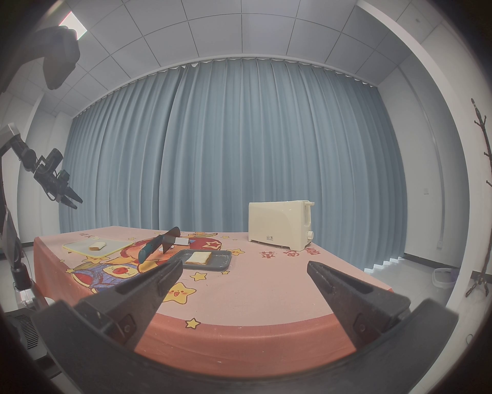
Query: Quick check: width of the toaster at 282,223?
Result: Approximately 15.1 centimeters.
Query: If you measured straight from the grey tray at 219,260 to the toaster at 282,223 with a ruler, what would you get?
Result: Around 23.1 centimeters.
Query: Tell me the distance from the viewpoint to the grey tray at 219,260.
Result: Looks like 33.3 centimeters.
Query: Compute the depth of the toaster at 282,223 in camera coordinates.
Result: Close to 42.9 centimeters.
